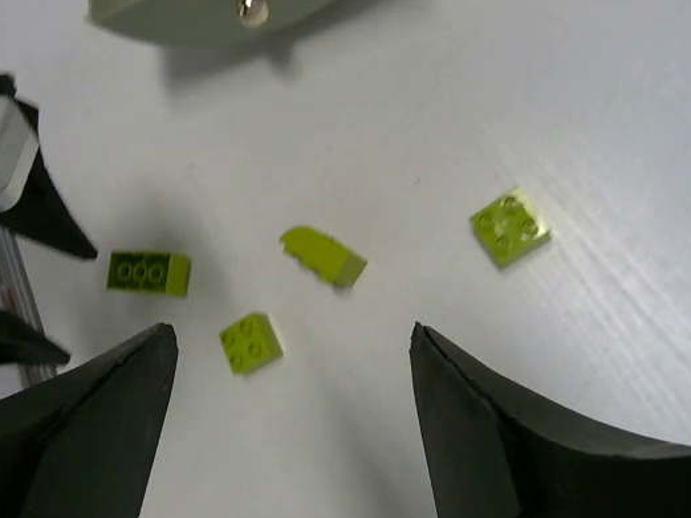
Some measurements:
(1) what depth is the sloped brick near (324, 255) at
Report lengths in metres.
Solution: 0.316
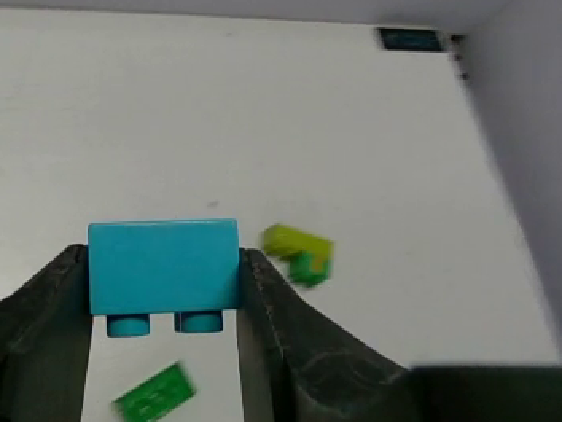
(2) what depth is the cyan lego near (164, 263) at
Report lengths in metres.
Solution: 0.132
